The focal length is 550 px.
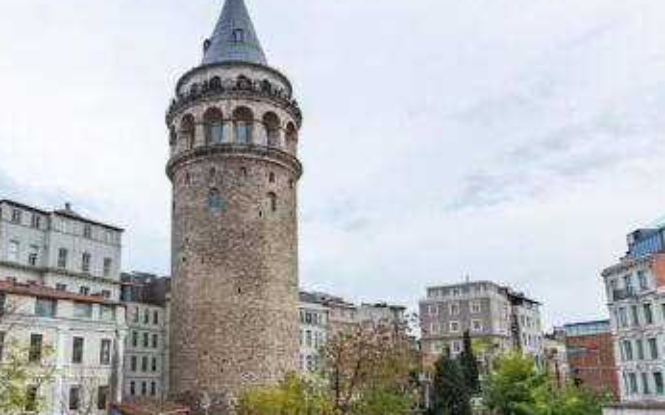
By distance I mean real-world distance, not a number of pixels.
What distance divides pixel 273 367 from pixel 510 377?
12.3 metres

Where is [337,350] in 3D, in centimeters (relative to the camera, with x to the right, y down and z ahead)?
(14, 775, 2984)

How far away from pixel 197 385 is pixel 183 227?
30.7ft

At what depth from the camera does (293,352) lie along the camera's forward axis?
32.5m

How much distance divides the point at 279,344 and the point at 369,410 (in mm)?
6915

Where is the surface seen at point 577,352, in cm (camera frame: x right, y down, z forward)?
(2623, 1628, 6596)

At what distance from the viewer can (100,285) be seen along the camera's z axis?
114 feet

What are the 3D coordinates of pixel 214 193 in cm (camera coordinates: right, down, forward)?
(-710, -85, 3235)

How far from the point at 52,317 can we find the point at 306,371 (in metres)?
31.3

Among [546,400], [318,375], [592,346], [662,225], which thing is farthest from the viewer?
[592,346]

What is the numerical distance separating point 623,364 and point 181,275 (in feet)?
102

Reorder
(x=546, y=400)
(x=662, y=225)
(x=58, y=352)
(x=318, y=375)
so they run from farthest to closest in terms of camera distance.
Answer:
(x=662, y=225) → (x=318, y=375) → (x=546, y=400) → (x=58, y=352)

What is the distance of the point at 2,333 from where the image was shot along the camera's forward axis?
20165 mm

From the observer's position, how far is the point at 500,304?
236 feet

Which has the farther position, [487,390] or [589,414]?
[487,390]

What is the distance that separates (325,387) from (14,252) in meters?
20.1

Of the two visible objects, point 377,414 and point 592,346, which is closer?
point 377,414

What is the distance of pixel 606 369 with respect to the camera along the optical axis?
63182 millimetres

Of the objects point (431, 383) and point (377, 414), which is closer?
point (377, 414)

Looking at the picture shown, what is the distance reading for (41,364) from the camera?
70.4ft

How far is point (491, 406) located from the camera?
30863 millimetres

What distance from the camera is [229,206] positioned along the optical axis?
32.1 metres

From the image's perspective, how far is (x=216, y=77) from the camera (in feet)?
112
